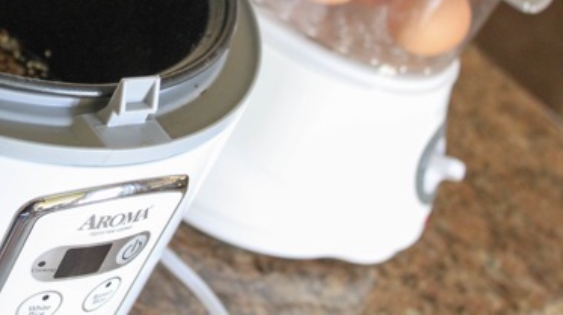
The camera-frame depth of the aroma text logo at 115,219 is 69.2 centimetres.
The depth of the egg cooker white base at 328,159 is 97.9 centimetres.
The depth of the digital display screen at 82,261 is 70.2 centimetres.
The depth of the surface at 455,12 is 103.1 centimetres.
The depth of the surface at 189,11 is 81.6 centimetres.
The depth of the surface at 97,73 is 87.7 centimetres.
